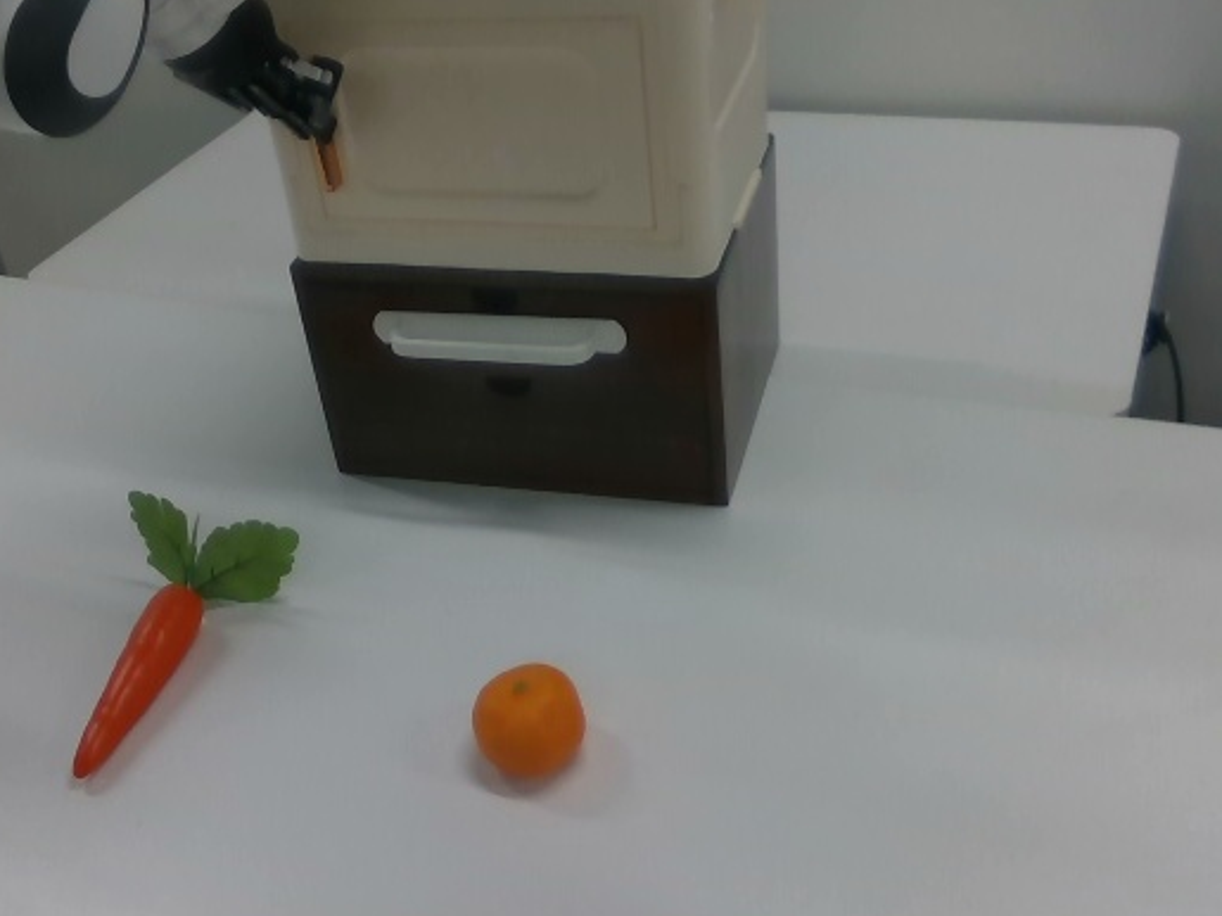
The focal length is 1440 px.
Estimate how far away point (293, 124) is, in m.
1.054
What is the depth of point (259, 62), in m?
0.936
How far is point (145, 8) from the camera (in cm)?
80.3
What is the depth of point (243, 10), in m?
0.907
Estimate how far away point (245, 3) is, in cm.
90.9
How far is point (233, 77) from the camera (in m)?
0.932
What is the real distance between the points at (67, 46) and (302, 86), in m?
0.267
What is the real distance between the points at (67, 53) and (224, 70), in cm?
17.3
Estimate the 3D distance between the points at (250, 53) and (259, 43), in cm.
1.0
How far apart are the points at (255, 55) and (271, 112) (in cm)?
10.2
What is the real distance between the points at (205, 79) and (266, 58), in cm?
4.2
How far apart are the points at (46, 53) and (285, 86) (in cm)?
23.9
